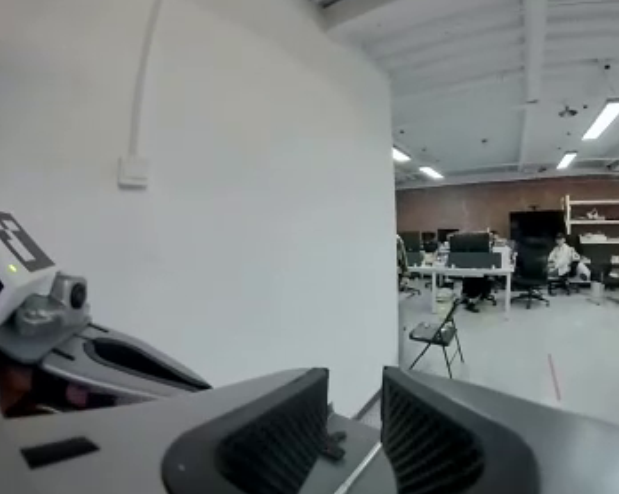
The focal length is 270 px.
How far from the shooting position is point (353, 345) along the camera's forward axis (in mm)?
1733

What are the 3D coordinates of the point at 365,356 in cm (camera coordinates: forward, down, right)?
(187.3, 81.1, 39.4)

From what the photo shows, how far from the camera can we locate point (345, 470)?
107.3 cm

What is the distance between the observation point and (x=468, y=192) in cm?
449.8

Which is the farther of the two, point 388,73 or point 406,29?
point 388,73

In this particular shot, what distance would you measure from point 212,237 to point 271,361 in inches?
24.54

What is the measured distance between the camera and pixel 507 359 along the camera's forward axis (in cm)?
223.6

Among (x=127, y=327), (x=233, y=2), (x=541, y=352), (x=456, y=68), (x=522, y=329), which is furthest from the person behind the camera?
(x=522, y=329)

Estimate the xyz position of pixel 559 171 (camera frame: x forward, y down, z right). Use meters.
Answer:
(3.680, -1.451, 4.721)

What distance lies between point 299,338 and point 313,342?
12.1 centimetres

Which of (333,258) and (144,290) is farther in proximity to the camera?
(333,258)

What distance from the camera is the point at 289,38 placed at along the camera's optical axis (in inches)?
48.38

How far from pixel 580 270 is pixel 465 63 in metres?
4.734

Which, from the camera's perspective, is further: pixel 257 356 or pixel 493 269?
pixel 493 269

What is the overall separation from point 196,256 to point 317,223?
0.693 meters

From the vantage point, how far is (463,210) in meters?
4.542

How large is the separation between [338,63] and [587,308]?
5135mm

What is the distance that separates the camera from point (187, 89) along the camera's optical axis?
2.875 feet

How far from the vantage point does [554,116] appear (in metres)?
2.364

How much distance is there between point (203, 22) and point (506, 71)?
8.462 ft

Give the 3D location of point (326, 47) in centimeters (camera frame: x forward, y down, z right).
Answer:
(146.6, -127.0, 6.7)

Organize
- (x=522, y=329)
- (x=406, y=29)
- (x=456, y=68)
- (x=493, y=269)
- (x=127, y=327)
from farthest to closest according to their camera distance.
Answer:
(x=493, y=269) → (x=522, y=329) → (x=456, y=68) → (x=406, y=29) → (x=127, y=327)

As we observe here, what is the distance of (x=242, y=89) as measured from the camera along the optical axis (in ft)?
3.468
